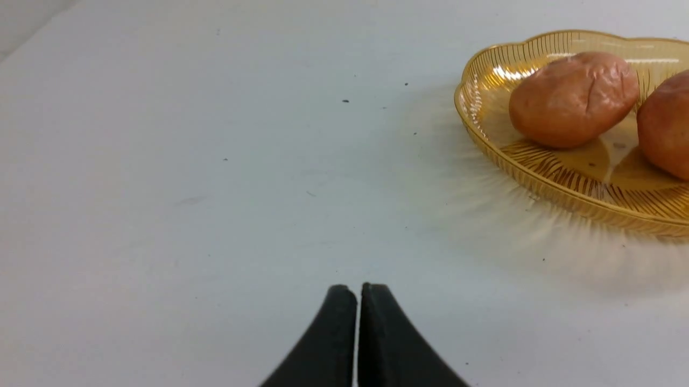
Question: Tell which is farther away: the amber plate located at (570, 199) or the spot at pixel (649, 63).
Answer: The spot at pixel (649, 63)

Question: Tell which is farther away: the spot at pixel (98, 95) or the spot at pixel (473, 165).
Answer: The spot at pixel (98, 95)

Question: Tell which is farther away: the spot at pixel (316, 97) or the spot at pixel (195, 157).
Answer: The spot at pixel (316, 97)

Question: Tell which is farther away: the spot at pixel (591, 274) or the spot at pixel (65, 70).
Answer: The spot at pixel (65, 70)

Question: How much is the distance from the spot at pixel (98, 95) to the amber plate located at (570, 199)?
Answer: 40.8 cm

